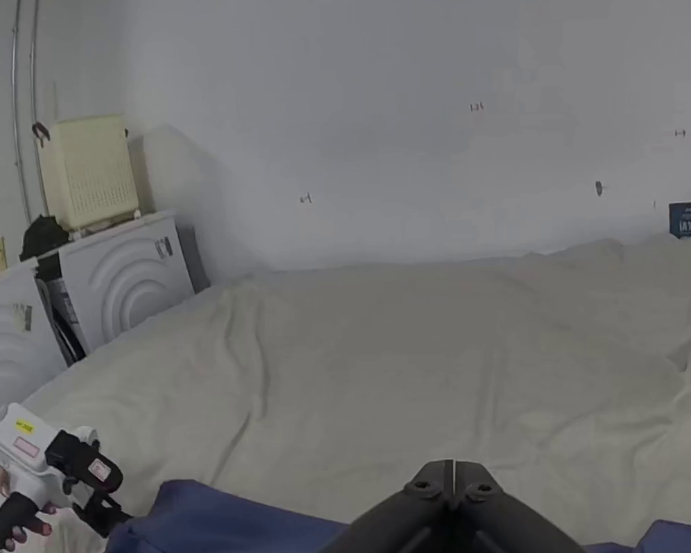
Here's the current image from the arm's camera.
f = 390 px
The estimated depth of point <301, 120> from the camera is 133 cm.
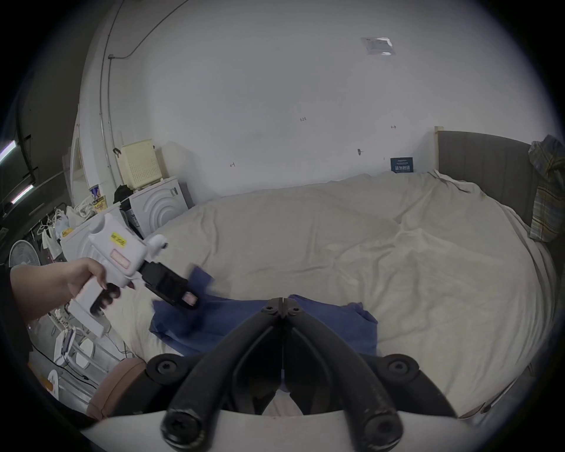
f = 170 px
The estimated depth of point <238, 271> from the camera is 44 cm.
